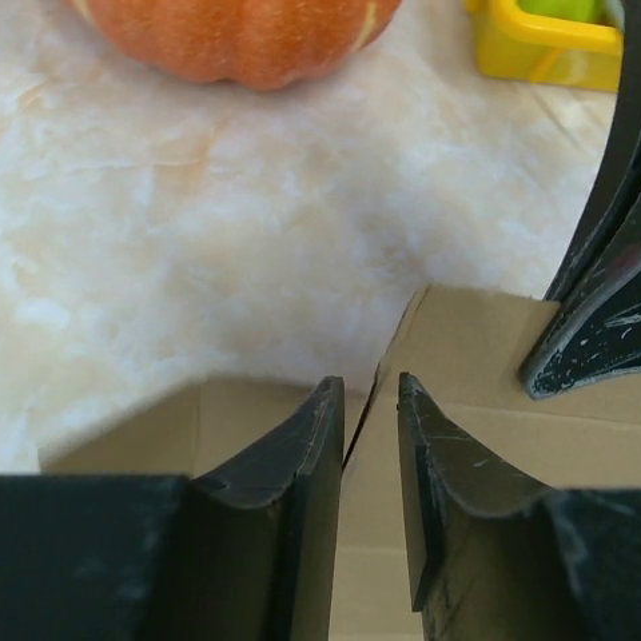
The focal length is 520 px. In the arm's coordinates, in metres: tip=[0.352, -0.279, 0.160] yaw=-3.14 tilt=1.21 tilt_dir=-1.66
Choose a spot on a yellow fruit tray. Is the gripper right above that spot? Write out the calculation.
Yellow fruit tray: at (521, 46)
Where the gripper would land: (309, 441)
Offset right in the picture: about 0.122 m
Offset up in the picture: about 0.252 m
Picture right, in the arm's axes = (cos(yaw), sin(yaw)) = (cos(-3.14), sin(-3.14)) = (-1.000, -0.002)
Picture up, in the arm's axes = (-sin(yaw), cos(yaw)) = (0.002, -1.000)
Move = offset right * picture right + offset up * picture up = 0.122 * (-1.000, -0.002) + 0.252 * (0.002, -1.000) = (-0.121, -0.252) m
New position = tip + move = (0.352, -0.279) + (-0.121, -0.252) = (0.231, -0.531) m
Distance to move = sqrt((-0.121)^2 + (-0.252)^2) = 0.280 m
Lined up (within 0.02 m)? 0.280 >= 0.02, so no
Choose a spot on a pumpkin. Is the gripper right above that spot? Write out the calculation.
Pumpkin: at (262, 46)
Where the gripper would land: (309, 441)
Offset right in the picture: about -0.042 m
Offset up in the picture: about 0.183 m
Picture right, in the arm's axes = (cos(yaw), sin(yaw)) = (cos(-3.14), sin(-3.14)) = (-1.000, -0.002)
Picture up, in the arm's axes = (-sin(yaw), cos(yaw)) = (0.002, -1.000)
Move = offset right * picture right + offset up * picture up = -0.042 * (-1.000, -0.002) + 0.183 * (0.002, -1.000) = (0.042, -0.183) m
New position = tip + move = (0.352, -0.279) + (0.042, -0.183) = (0.394, -0.462) m
Distance to move = sqrt(0.042^2 + (-0.183)^2) = 0.188 m
Lined up (within 0.02 m)? 0.188 >= 0.02, so no
